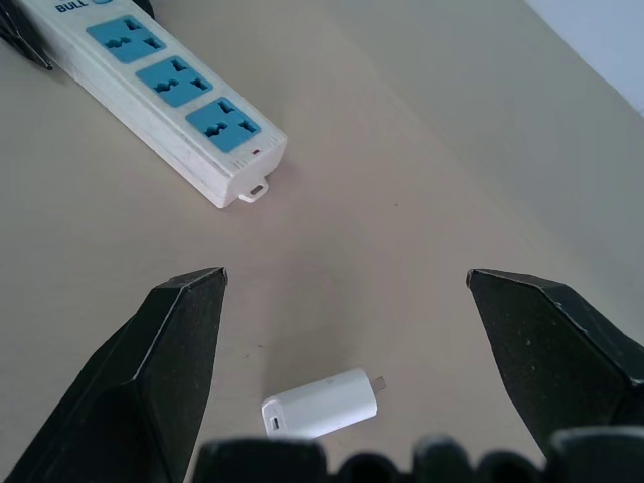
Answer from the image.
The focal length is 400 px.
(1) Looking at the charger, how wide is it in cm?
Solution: 2.2
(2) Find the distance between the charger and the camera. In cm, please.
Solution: 18.0
